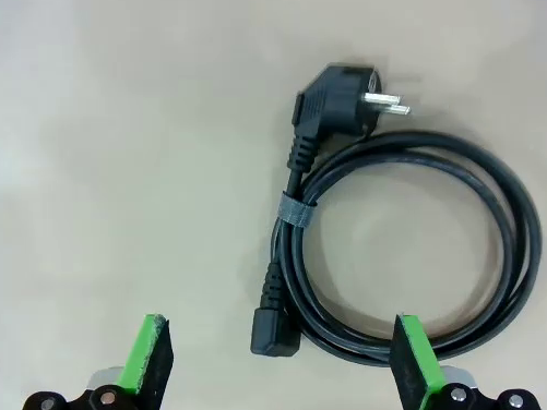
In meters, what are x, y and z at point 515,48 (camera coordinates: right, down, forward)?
(0.138, -0.091, 0.184)

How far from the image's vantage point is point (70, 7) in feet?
0.78

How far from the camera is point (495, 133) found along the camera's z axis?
0.20m

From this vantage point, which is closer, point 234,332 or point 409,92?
point 409,92

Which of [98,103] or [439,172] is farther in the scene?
[98,103]

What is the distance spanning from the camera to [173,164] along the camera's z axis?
0.24m

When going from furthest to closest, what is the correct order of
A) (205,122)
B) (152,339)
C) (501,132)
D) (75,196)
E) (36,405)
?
1. (75,196)
2. (205,122)
3. (501,132)
4. (152,339)
5. (36,405)

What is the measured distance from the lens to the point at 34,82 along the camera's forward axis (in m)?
0.25

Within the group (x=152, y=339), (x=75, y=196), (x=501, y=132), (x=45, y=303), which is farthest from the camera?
(x=45, y=303)

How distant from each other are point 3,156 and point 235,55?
0.21m

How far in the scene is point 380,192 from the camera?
21.6cm

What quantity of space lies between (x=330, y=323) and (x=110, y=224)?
0.524 ft

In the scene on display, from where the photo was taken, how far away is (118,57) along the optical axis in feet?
0.77

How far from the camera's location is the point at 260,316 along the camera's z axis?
0.21 m

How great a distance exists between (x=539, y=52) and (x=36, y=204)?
1.180ft

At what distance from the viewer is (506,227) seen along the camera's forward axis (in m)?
0.19

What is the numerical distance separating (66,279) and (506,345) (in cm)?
32.0

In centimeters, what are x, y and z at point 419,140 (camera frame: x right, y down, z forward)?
(7.6, -3.4, 19.4)

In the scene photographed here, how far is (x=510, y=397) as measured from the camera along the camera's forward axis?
0.09 meters

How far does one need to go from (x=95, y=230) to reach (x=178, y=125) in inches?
3.87

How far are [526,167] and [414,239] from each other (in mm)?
80

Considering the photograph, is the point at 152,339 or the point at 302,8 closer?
the point at 152,339

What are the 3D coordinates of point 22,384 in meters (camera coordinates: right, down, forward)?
(-0.260, 0.182, 0.320)
